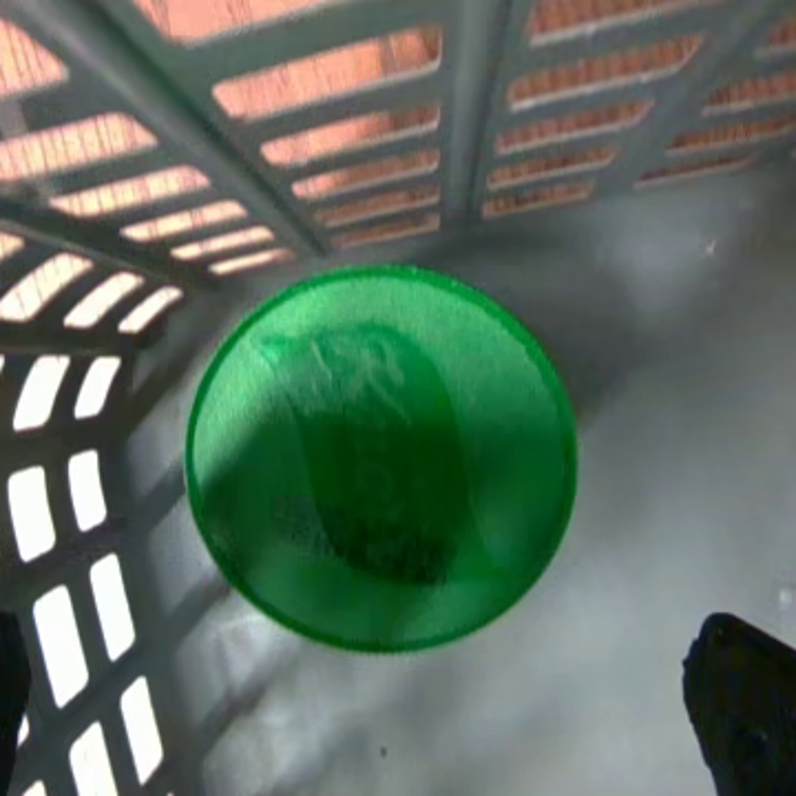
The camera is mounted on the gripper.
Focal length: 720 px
<question>To aim at the round green plastic lid at (381, 427), where should the TCP go, across and up or down (metres)?</question>
<answer>right 0.006; up 0.015</answer>
<question>Forward gap along the gripper's axis between gripper tips and the round green plastic lid at (381, 427) (metres)? Number only.</question>
<answer>0.036</answer>
